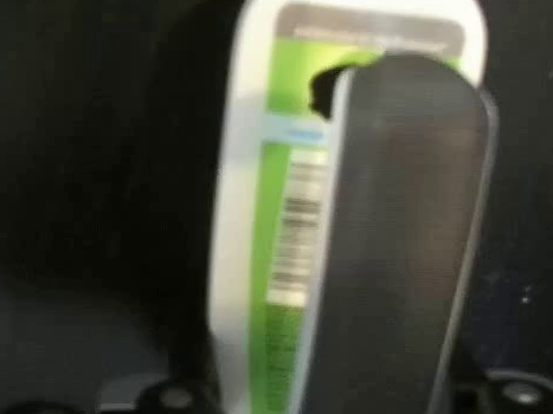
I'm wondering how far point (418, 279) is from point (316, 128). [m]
around 0.031 meters
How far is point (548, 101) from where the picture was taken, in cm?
around 18.6 centimeters
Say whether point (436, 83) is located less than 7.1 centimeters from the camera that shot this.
no
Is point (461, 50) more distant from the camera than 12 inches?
no
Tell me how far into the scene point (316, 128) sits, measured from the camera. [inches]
around 5.6 inches
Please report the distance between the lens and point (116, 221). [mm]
around 169 millimeters
